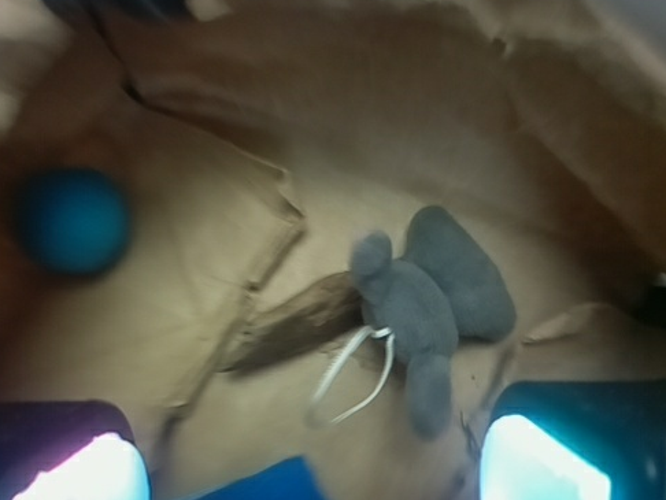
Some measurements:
[request] Guess how far the ball at pixel 74,219 is from the lens. (in cm) Roughly is fine.
[reply] 17
[request] From the ball at pixel 74,219, how far is pixel 147,0 (cm)? Roughly is fine.
[reply] 9
[request] Camera distance of pixel 370,211 (cm)? Roughly is fine.
[reply] 19
[request] How far from the camera would you say pixel 300,148 is (cm)? Roughly is fine.
[reply] 19
[request] Which has the larger distance to the camera, pixel 304,256 or pixel 147,0?
[reply] pixel 304,256
[request] What is the distance between the camera and pixel 333,370 (cm)? Roughly is fine.
[reply] 16
[request] Camera distance of pixel 391,43 (cm)? Roughly is fine.
[reply] 15
